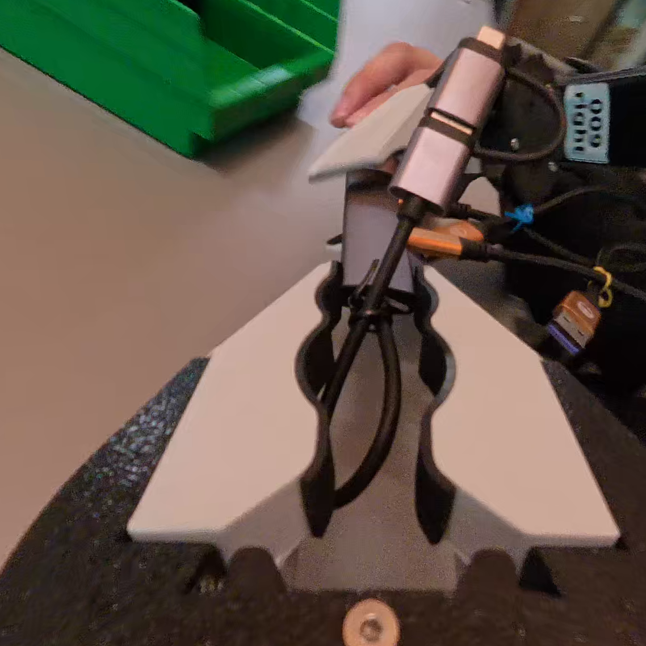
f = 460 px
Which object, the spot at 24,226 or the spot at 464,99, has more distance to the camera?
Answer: The spot at 24,226
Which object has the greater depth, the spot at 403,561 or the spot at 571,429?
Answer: The spot at 403,561
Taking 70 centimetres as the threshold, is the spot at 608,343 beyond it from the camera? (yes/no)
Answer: No
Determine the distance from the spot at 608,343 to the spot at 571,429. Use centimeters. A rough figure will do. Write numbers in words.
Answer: Thirty-five centimetres
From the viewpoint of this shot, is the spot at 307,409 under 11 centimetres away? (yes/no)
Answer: Yes
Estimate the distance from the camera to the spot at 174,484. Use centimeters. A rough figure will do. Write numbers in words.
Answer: Seven centimetres
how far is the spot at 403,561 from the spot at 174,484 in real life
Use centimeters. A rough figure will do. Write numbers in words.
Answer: Seventeen centimetres
